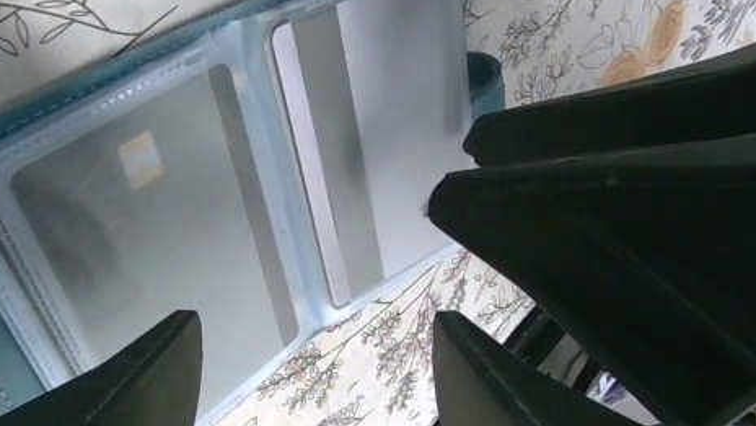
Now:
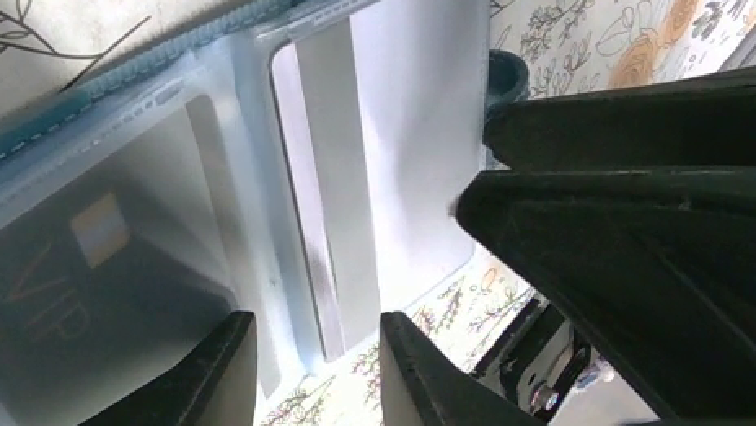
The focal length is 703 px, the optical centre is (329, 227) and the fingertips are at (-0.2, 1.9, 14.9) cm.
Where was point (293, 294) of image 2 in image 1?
[301, 244]
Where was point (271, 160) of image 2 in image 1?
[276, 121]
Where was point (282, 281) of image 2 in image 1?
[291, 231]
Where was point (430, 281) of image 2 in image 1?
[424, 254]
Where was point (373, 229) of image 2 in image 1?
[365, 191]
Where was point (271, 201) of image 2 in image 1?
[278, 158]
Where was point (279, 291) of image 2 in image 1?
[289, 240]
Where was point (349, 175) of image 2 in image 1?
[343, 138]
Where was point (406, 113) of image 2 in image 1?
[387, 91]
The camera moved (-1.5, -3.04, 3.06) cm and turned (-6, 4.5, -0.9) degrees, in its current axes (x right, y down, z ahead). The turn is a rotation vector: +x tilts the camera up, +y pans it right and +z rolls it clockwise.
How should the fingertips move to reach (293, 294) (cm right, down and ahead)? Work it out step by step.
In image 1: (301, 244)
Lens distortion: small
With the camera's turn undone = (301, 244) rotated by (6, -4.5, 0.9) degrees = (246, 169)
Disparity in y = 169 − 294 = -125 px
Pixels from centre = 169 − 227 = -58 px
Depth = (focal length × move down − pixels from centre × move ahead) / disparity = (703 × (-3.04) − (-58) × 3.06) / (-125) = (-2137.12 − (-177.48)) / (-125) = -1959.64 / (-125) = 15.7 cm
Right of the camera = (x − centre x) × depth / focal length = (293 − 329) × 15.7 / 703 = -0.8 cm
Down from the camera = (y − centre y) × depth / focal length = (294 − 227) × 15.7 / 703 = 1.5 cm
Offset = (right, down, depth) − fingertips = (-0.8, 1.5, 15.7) − (-0.2, 1.9, 14.9) = (-0.6, -0.4, 0.8) cm
Between the fingers? maybe
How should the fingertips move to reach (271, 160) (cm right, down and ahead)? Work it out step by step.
In image 1: (276, 121)
Lens distortion: small
With the camera's turn undone = (276, 121) rotated by (6, -4.5, 0.9) degrees = (221, 42)
Disparity in y = 42 − 160 = -118 px
Pixels from centre = 42 − 227 = -185 px
Depth = (focal length × move down − pixels from centre × move ahead) / disparity = (703 × (-3.04) − (-185) × 3.06) / (-118) = (-2137.12 − (-566.1)) / (-118) = -1571.02 / (-118) = 13.3 cm
Right of the camera = (x − centre x) × depth / focal length = (271 − 329) × 13.3 / 703 = -1.1 cm
Down from the camera = (y − centre y) × depth / focal length = (160 − 227) × 13.3 / 703 = -1.3 cm
Offset = (right, down, depth) − fingertips = (-1.1, -1.3, 13.3) − (-0.2, 1.9, 14.9) = (-0.9, -3.2, -1.6) cm
Between the fingers? no
